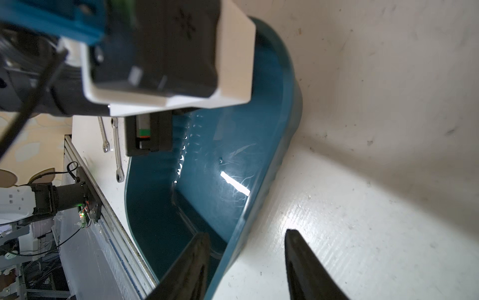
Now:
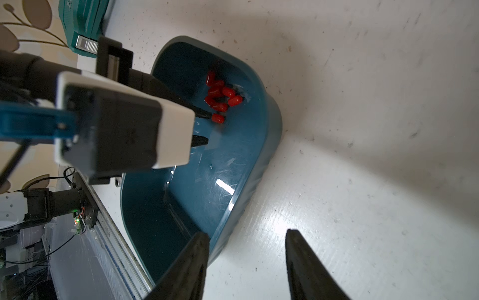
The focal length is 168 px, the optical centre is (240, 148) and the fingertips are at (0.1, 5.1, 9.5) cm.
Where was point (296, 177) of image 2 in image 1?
[306, 177]
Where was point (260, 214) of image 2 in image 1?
[267, 217]
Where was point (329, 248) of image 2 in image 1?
[342, 256]
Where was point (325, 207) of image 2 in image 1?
[339, 212]
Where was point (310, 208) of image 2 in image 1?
[321, 212]
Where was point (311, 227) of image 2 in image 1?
[322, 233]
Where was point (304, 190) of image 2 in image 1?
[314, 192]
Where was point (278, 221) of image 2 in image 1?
[285, 224]
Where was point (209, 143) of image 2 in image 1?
[217, 133]
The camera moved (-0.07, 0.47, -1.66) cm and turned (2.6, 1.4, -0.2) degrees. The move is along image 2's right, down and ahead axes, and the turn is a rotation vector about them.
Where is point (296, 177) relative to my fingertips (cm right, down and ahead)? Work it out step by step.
Same point in image 1: (306, 177)
Lens distortion: small
Without the rotation = (306, 177) rotated by (-2.6, -1.4, 0.2) degrees = (302, 185)
Disparity in y = 185 - 177 = 8 px, too small to triangulate
Depth ≈ 16.5 cm
Right of the camera = (x - centre x) * depth / focal length = (296 - 240) * 16.5 / 168 = 5.5 cm
Down from the camera = (y - centre y) * depth / focal length = (177 - 148) * 16.5 / 168 = 2.8 cm
From the fingertips = (right, down, depth) - fingertips = (5.5, 2.8, 16.5) - (0.1, 5.1, 9.5) = (5.4, -2.3, 7.0) cm
If I closed now, would that point be between the fingertips? no
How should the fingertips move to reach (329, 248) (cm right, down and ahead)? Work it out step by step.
Same point in image 1: (342, 256)
Lens distortion: small
Without the rotation = (342, 256) rotated by (-2.6, -1.4, 0.2) degrees = (339, 266)
Disparity in y = 266 - 248 = 18 px
Pixels from centre = 266 - 148 = 118 px
Depth = (focal length * move down - pixels from centre * move ahead) / disparity = (168 * 0.47 - 118 * (-1.66)) / 18 = (78.96 - (-195.88)) / 18 = 274.84 / 18 = 15.3 cm
Right of the camera ≈ 8.0 cm
Down from the camera ≈ 8.5 cm
From the fingertips = (right, down, depth) - fingertips = (8.0, 8.5, 15.3) - (0.1, 5.1, 9.5) = (7.9, 3.4, 5.8) cm
If I closed now, would that point be between the fingertips? no
